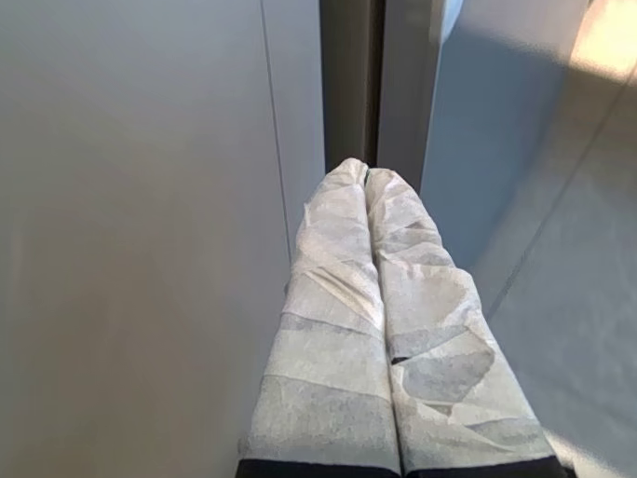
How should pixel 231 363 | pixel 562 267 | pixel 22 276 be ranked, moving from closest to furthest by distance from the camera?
pixel 22 276 < pixel 231 363 < pixel 562 267

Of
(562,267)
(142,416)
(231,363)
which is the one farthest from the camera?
(562,267)

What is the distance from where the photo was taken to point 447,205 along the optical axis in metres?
0.69

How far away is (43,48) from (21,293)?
0.427 ft

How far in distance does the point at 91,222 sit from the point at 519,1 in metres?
0.46

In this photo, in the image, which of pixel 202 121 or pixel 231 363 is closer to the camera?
pixel 202 121

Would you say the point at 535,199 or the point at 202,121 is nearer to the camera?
the point at 202,121

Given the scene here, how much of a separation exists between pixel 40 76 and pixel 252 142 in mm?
195

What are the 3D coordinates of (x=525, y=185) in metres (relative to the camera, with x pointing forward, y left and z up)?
(1.151, -0.390, 0.101)

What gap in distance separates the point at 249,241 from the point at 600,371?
663 millimetres

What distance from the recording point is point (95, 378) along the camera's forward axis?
0.41 m

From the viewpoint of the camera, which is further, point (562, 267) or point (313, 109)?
point (562, 267)

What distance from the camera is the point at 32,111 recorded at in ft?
0.91

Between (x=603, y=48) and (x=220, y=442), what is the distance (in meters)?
1.27

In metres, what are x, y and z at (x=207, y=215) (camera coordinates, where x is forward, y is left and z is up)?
(0.441, 0.081, 0.017)

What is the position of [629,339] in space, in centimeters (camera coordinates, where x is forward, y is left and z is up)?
(95.6, -48.2, -15.6)

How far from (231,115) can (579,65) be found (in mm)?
1205

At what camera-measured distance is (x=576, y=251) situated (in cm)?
106.0

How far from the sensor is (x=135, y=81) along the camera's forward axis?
32.4 cm

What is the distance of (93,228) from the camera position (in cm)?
34.4

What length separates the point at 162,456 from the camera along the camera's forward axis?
547 millimetres

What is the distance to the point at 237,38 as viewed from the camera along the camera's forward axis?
15.10 inches

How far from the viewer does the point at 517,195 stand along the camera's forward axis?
1138 millimetres
